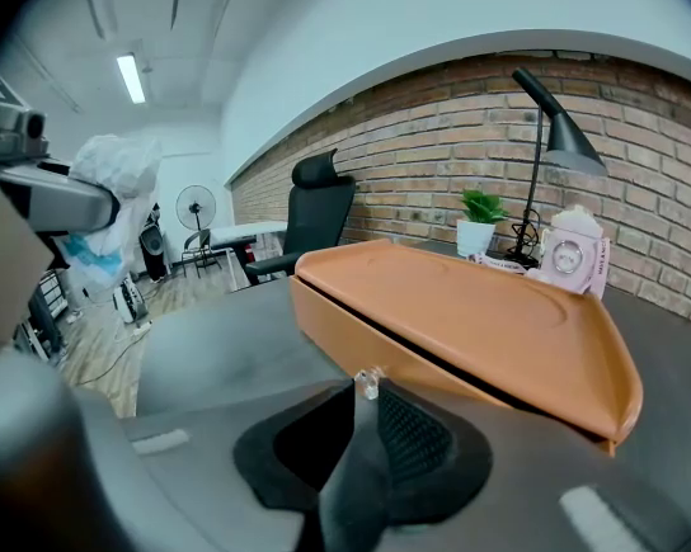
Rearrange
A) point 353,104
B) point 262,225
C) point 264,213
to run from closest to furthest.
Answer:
point 353,104
point 262,225
point 264,213

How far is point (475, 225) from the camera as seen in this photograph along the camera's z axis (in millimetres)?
428

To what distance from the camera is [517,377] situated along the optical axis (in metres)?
0.063

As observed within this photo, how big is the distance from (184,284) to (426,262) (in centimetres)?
342.9

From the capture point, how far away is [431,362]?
3.93 inches

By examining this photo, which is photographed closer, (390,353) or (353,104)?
(390,353)

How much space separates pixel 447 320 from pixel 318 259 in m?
0.134

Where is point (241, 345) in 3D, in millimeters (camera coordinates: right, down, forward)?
(-111, 73, 187)

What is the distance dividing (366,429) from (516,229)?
2.220ft

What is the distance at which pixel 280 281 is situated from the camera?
1.180 feet

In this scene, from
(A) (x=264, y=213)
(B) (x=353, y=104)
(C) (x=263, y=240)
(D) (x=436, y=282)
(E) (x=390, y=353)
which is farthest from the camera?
(A) (x=264, y=213)

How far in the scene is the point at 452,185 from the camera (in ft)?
1.950

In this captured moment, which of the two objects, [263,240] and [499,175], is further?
[263,240]

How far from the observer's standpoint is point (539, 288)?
0.123 meters

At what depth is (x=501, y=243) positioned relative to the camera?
0.513 metres

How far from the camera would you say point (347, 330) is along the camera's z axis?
133 mm

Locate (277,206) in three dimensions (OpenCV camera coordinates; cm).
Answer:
(-67.0, -68.4, 181.0)

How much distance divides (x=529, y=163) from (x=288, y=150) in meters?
1.577

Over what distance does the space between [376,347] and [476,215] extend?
513 mm

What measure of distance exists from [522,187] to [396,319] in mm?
657

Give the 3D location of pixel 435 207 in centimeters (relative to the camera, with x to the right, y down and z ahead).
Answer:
(33.8, -26.6, 67.0)

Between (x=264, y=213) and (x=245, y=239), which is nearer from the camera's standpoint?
(x=245, y=239)

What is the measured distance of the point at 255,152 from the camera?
65.32 inches
